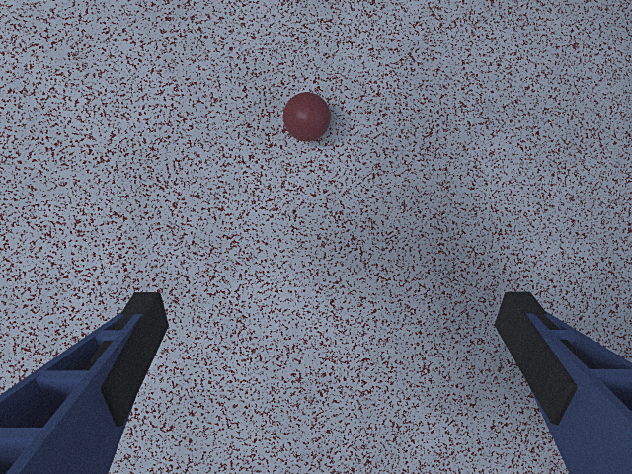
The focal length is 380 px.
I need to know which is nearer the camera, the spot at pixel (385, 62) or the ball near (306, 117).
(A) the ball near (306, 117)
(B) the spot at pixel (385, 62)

A

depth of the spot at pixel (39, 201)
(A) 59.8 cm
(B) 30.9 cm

B

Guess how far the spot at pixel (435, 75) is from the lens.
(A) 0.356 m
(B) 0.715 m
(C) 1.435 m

A

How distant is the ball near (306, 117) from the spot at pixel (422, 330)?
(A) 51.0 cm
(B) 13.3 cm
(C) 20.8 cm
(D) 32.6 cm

C

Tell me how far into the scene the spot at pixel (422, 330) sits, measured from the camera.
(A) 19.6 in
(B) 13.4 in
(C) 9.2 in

B

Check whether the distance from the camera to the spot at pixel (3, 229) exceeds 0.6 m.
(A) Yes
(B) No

B

